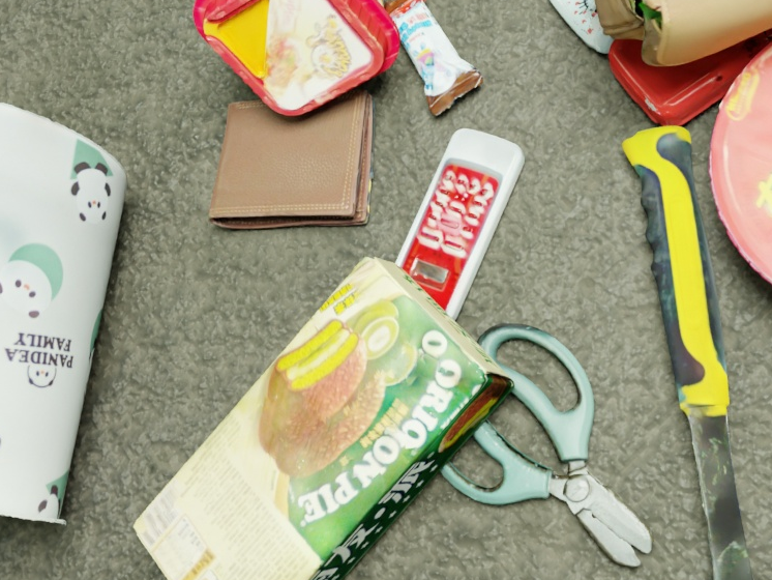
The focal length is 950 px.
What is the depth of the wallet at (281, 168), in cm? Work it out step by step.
Edges: (218, 163), (371, 163)
Real span parallel to the image plane ≈ 11.3 cm
Apparent span = 371 − 218 = 153 px
Depth = focal length × real span ÷ apparent span = 950 × 11.3 ÷ 153 = 70.2 cm
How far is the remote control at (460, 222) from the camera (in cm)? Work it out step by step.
Edges: (495, 135), (426, 292)
Real span parallel to the image plane ≈ 11.7 cm
Apparent span = √((495 − 426)² + (292 − 135)²) = 171 px
Depth = focal length × real span ÷ apparent span = 950 × 11.7 ÷ 171 = 65.0 cm
